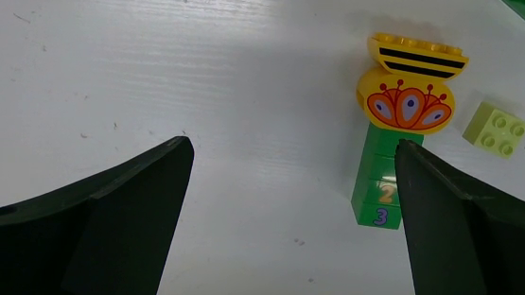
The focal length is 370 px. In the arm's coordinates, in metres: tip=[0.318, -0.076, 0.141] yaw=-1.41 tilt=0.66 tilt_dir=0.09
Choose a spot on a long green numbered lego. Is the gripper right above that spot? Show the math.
Long green numbered lego: at (375, 200)
Going straight down, the gripper lands at: (285, 88)
Offset right in the image ≈ 0.065 m
Offset up in the image ≈ -0.077 m
Image right, in the arm's axes = (cos(yaw), sin(yaw)) = (cos(-1.41), sin(-1.41)) = (0.160, -0.987)
Image up, in the arm's axes = (-sin(yaw), cos(yaw)) = (0.987, 0.160)
Move = offset right × image right + offset up × image up = 0.065 × (0.160, -0.987) + (-0.077) × (0.987, 0.160) = (-0.066, -0.076) m
New position = tip + move = (0.318, -0.076) + (-0.066, -0.076) = (0.252, -0.152) m
Distance to move = √((-0.066)² + (-0.076)²) = 0.101 m
Lined up (within 0.02 m)? 0.101 ≥ 0.02, so no
